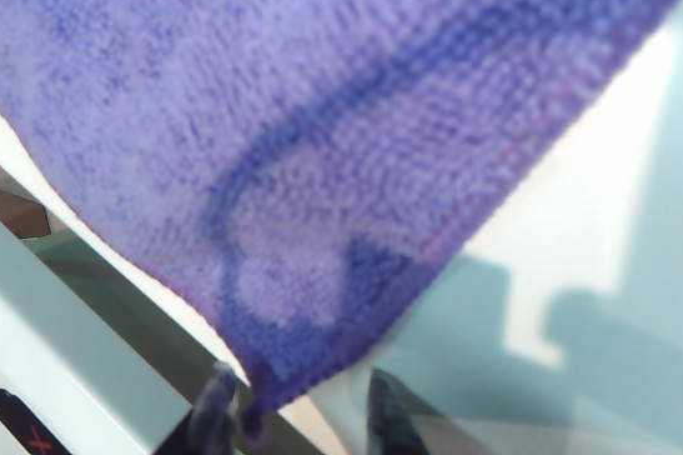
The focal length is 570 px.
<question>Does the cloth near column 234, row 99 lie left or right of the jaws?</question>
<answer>left</answer>
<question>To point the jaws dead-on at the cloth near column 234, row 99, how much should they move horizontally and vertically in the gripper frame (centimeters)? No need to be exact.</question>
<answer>left: 1, then up: 4</answer>
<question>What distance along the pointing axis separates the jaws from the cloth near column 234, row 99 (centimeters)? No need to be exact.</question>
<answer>2</answer>
